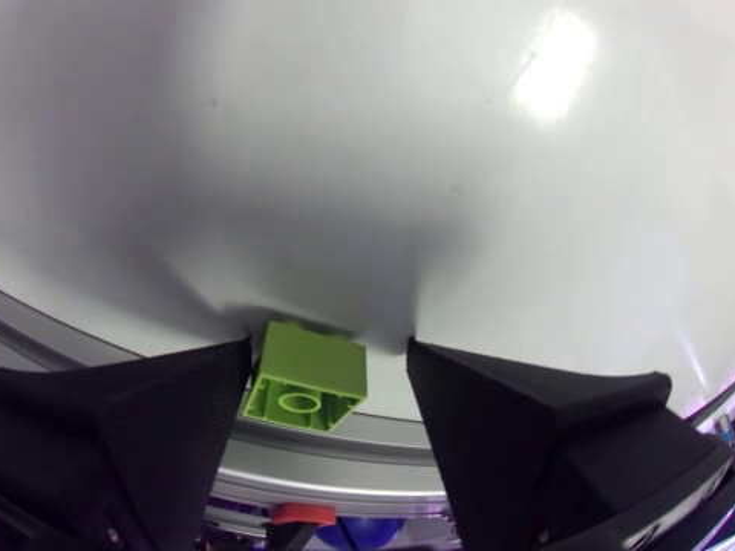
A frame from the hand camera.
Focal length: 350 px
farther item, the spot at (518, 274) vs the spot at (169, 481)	the spot at (518, 274)
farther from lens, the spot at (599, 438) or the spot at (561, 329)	the spot at (561, 329)
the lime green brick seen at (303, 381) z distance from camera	0.092m
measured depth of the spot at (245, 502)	0.155m
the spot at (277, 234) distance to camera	0.084m
